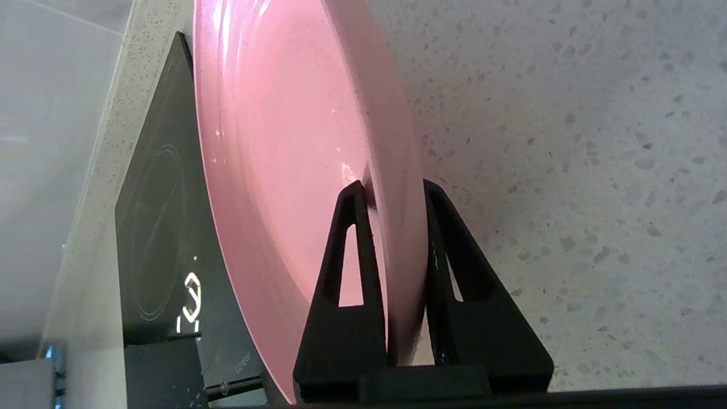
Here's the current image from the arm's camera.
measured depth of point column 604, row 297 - 4.6 inches
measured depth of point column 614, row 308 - 4.5 inches
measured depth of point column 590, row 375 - 4.7 inches
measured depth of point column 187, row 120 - 15.3 inches
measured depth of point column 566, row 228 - 5.0 inches
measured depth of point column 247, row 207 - 9.5 inches
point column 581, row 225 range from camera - 4.9 inches
